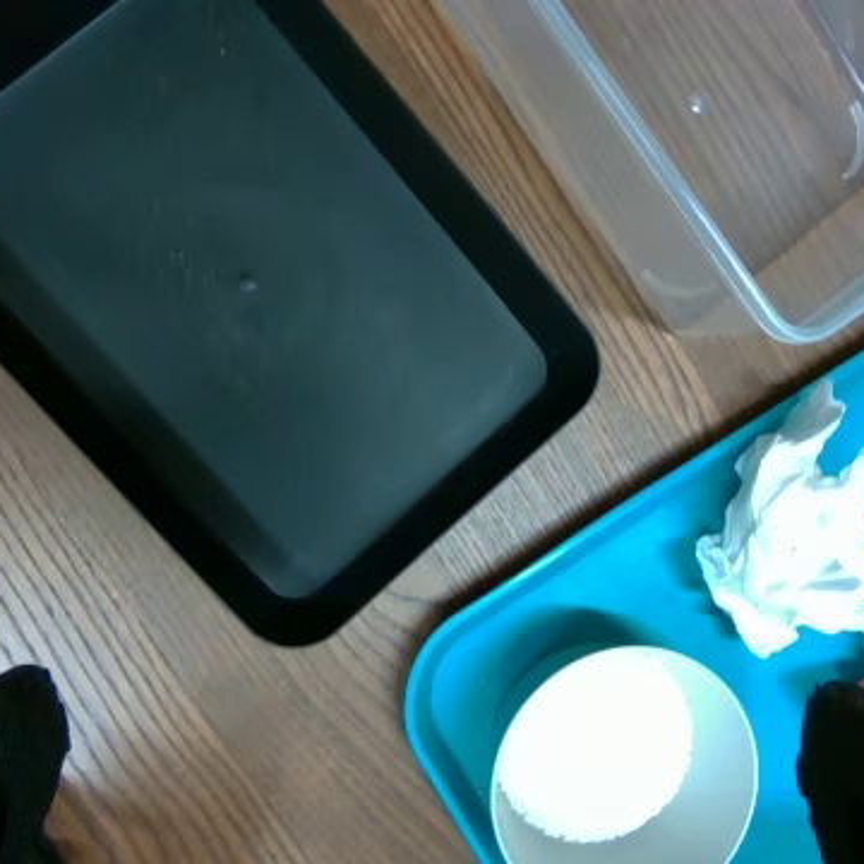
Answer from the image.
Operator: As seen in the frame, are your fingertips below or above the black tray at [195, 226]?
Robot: below
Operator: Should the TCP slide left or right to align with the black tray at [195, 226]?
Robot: left
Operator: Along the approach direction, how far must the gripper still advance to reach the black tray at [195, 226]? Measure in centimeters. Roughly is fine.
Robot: 27 cm
